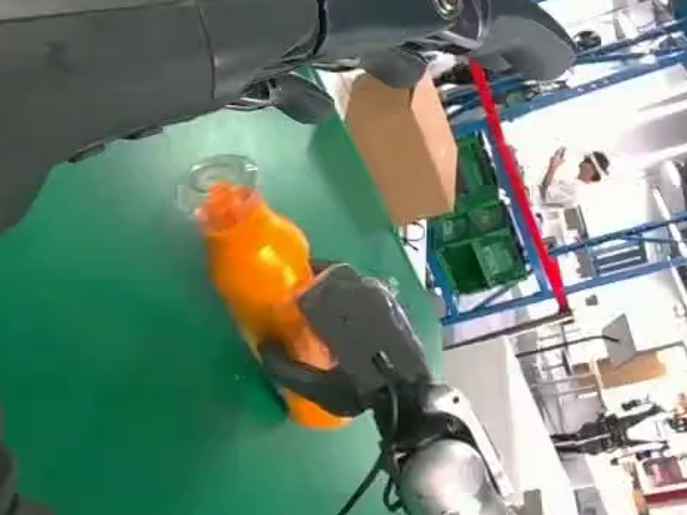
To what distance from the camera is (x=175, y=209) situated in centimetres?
54.5

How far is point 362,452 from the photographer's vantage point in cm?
75.5

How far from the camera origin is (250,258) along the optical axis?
52.3 cm

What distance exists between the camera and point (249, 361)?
58.3cm

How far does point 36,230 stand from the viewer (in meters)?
0.405
